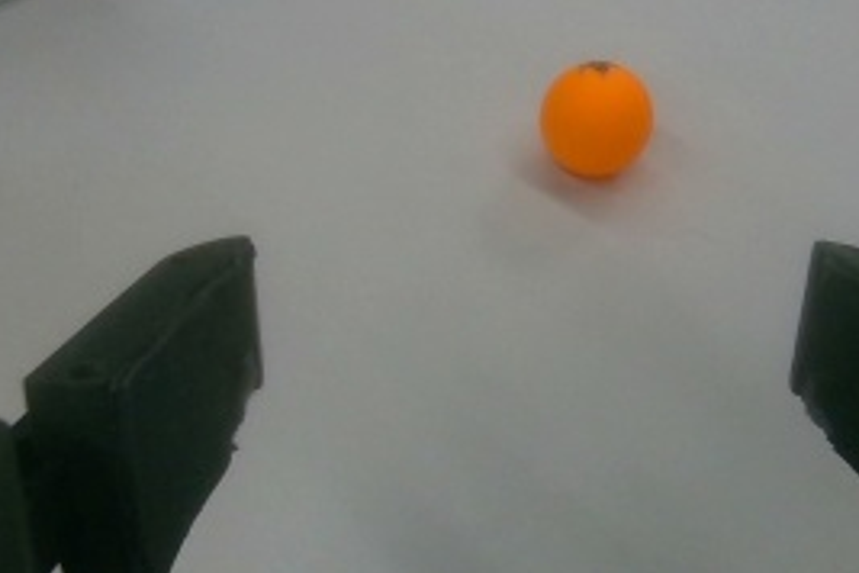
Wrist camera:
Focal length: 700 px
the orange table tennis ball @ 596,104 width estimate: 3.7 cm
